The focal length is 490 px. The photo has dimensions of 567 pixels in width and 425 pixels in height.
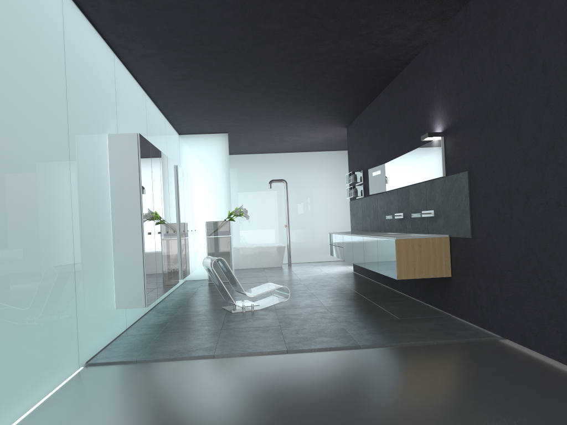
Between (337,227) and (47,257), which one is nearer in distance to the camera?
(47,257)

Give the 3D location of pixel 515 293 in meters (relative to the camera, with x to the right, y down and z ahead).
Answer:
(2.34, 0.71, 4.95)

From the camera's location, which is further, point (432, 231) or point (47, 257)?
point (432, 231)

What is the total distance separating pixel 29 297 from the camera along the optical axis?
3848mm

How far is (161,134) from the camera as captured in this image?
398 inches

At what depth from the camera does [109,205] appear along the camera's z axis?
6165 mm

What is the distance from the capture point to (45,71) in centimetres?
437

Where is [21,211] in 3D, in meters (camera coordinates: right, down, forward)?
(-2.02, -0.09, 3.79)

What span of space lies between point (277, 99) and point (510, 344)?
6388 mm

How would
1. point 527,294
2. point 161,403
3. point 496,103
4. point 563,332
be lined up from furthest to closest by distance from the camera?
point 496,103
point 527,294
point 563,332
point 161,403

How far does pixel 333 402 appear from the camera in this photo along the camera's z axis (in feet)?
12.0

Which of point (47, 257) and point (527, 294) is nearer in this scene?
point (47, 257)

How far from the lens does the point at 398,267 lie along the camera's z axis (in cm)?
646

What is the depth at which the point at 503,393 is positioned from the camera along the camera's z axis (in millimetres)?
3678

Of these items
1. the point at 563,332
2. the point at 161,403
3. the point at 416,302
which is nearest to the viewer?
the point at 161,403

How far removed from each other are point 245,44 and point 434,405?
5.13m

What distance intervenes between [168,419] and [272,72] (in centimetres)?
588

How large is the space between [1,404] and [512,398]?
360cm

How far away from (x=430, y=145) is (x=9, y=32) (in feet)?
17.3

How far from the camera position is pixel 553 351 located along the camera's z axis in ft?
14.3

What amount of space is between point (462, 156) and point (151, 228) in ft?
13.6

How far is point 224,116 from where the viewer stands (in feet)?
35.7

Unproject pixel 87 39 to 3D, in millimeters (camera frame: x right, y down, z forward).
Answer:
(-2232, -2102, 5598)
